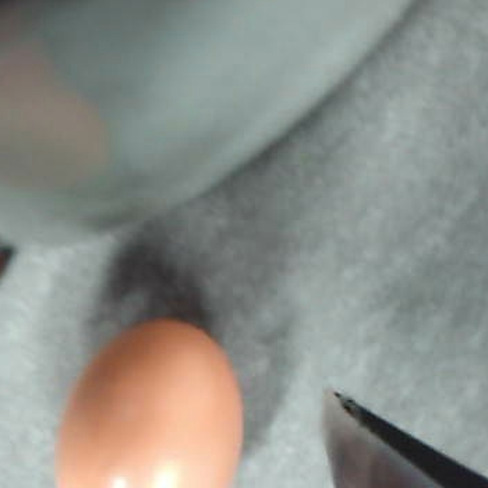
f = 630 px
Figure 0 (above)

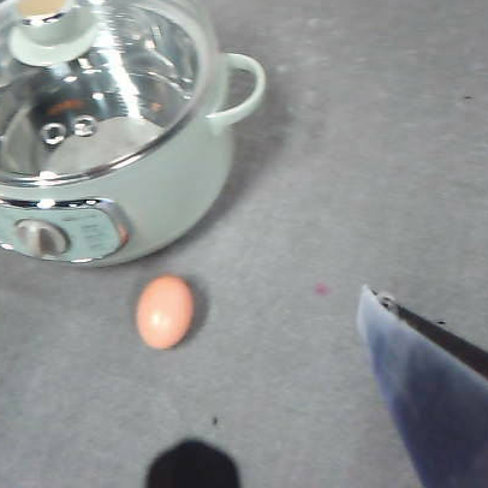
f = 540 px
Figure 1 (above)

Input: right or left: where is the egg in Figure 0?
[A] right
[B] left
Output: [B]
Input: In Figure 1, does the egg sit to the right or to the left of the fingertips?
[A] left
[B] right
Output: [A]
